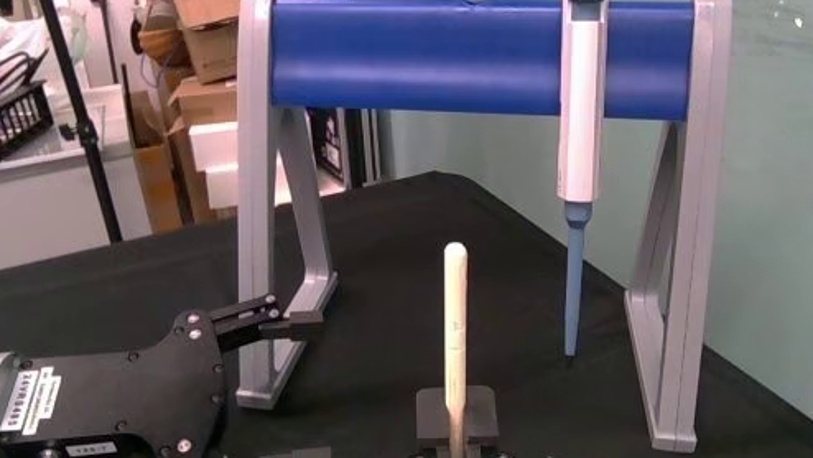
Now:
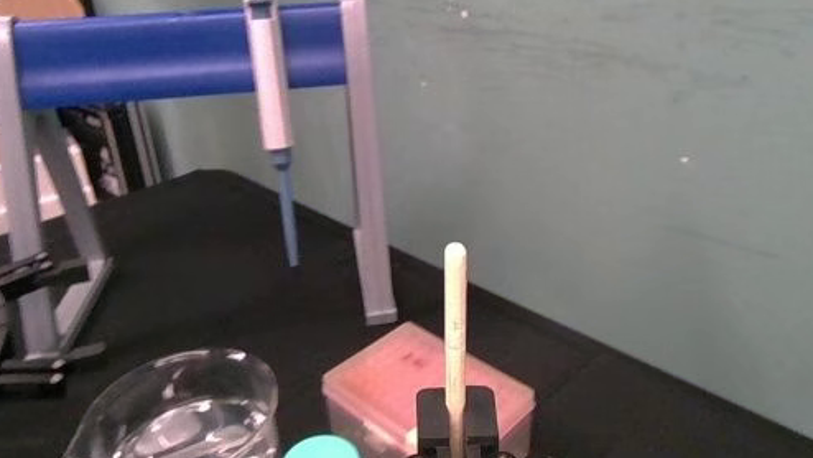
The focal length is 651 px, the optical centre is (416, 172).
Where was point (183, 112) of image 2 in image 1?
hidden
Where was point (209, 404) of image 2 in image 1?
out of view
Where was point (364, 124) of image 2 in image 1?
[701, 180]
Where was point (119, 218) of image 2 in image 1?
[347, 222]
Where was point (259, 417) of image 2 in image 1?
out of view
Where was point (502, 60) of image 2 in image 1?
out of view
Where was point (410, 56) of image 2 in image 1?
hidden
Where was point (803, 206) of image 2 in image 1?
out of view
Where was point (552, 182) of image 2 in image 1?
out of view
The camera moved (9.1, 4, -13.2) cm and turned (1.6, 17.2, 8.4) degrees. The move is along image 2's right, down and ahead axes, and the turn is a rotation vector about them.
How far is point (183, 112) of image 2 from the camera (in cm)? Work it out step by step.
Match in image 1: hidden, so can't triangulate
Depth by eye ≈ 164.1 cm
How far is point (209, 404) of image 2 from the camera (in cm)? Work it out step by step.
Match in image 1: out of view, so can't triangulate
Depth by eye ≈ 34.8 cm
